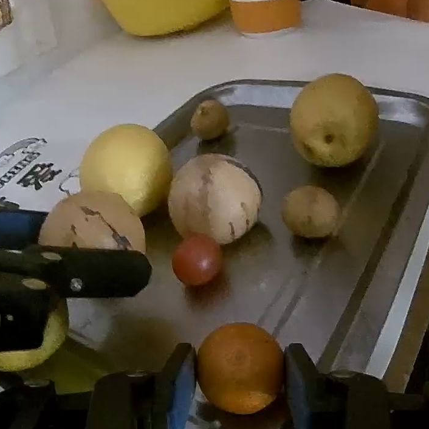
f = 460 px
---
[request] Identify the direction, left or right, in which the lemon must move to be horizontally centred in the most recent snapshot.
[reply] Right
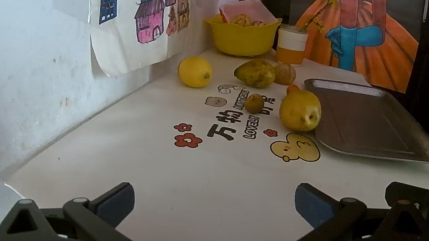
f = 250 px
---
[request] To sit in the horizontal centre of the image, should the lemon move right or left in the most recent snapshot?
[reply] Left
